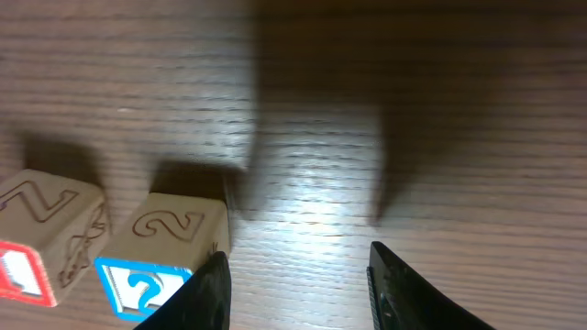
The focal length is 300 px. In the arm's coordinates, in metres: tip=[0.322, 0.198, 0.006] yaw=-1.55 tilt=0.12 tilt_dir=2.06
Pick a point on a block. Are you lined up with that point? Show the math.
Block: pixel (53, 214)
Spot straight below the gripper: (295, 238)
Gap right in the image: about -0.074 m
Gap up in the image: about 0.018 m
Image right, in the arm's axes = (cos(yaw), sin(yaw)) = (cos(-1.55), sin(-1.55)) = (0.021, -1.000)
Image up, in the arm's axes = (-sin(yaw), cos(yaw)) = (1.000, 0.021)
Move = gap right * image right + gap up * image up = -0.074 * (0.021, -1.000) + 0.018 * (1.000, 0.021) = (0.016, 0.074) m
Target = tip + move = (0.322, 0.198) + (0.016, 0.074) = (0.338, 0.272) m
Length of the move = sqrt(0.016^2 + 0.074^2) = 0.076 m
Lined up (within 0.02 m)? 0.076 >= 0.02, so no
